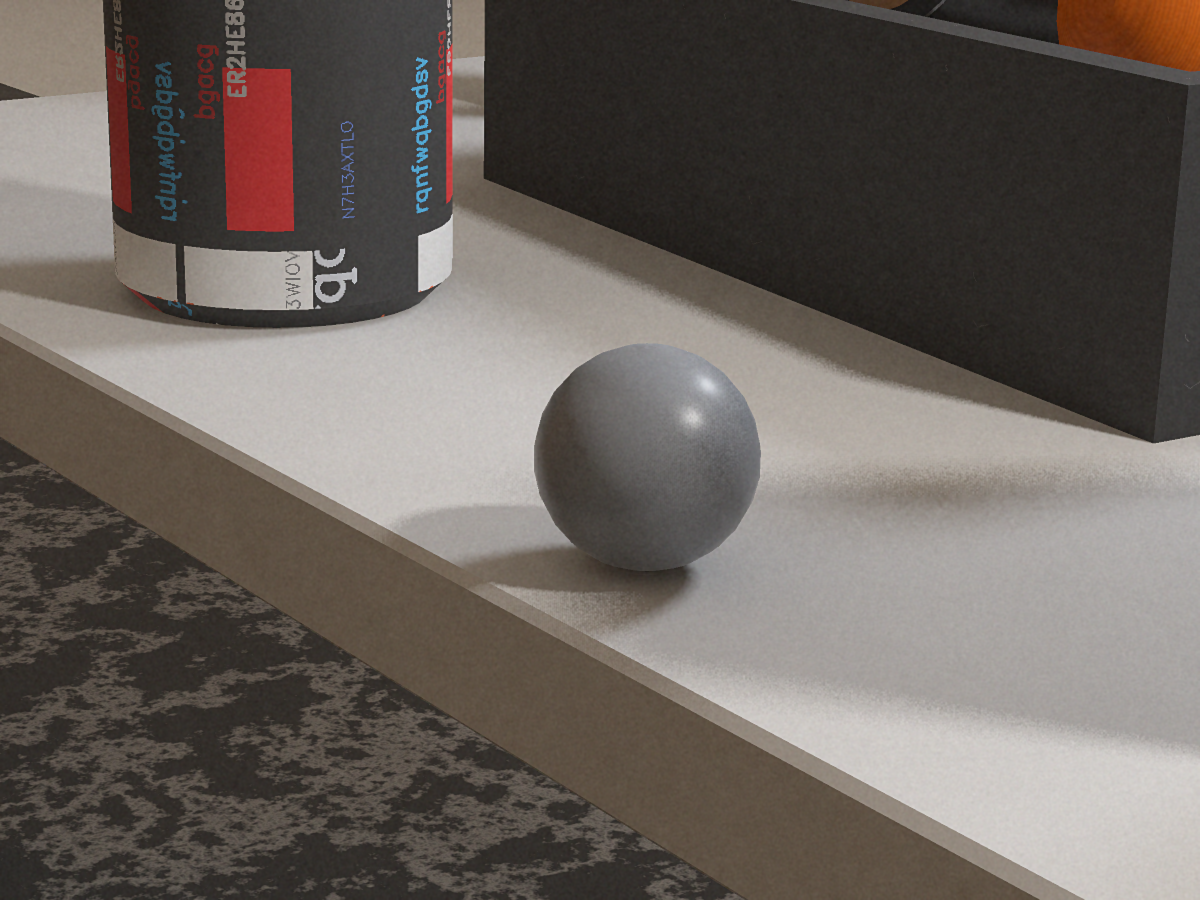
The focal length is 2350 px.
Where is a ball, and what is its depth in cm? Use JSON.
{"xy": [647, 457], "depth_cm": 39.2}
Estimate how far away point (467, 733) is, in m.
2.138
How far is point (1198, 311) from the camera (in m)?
0.487
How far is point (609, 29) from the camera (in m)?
0.658
